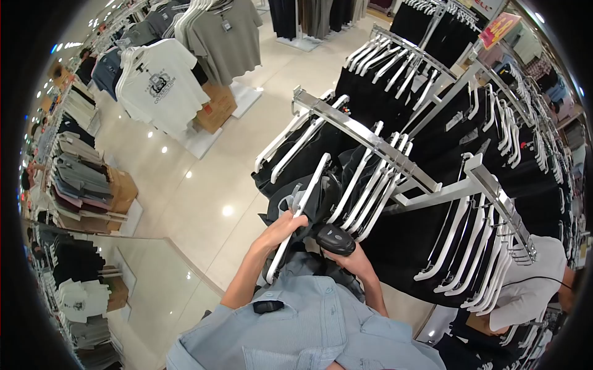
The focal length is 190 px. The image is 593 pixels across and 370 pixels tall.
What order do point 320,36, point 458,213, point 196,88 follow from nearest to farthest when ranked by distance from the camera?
point 458,213 → point 196,88 → point 320,36

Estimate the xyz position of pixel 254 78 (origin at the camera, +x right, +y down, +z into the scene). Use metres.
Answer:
(-0.649, -1.282, 1.914)

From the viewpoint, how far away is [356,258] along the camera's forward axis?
417 mm

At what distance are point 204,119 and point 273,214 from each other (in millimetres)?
1479

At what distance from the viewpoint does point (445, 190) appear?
13.38 inches

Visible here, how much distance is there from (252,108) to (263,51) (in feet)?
3.426

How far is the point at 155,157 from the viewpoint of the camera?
214.5 centimetres

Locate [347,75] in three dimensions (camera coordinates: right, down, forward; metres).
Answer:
(0.150, -0.444, 0.651)

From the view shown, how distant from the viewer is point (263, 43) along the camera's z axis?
2.083 meters

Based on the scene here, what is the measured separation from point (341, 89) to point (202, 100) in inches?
44.00

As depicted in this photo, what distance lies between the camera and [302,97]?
42.1 centimetres

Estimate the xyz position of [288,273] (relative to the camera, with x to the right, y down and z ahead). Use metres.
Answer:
(-0.060, 0.248, 0.506)

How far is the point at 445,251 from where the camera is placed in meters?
0.288

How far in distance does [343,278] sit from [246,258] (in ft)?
0.981

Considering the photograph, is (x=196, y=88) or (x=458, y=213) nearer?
(x=458, y=213)

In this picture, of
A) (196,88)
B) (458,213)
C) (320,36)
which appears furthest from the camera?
(320,36)

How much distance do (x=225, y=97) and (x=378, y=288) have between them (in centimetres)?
186.1

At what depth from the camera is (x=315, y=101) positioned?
0.400m

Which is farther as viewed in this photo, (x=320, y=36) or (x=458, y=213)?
(x=320, y=36)

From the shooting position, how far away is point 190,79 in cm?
93.7

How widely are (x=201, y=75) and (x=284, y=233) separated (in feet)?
4.803

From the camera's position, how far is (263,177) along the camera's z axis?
22.73 inches
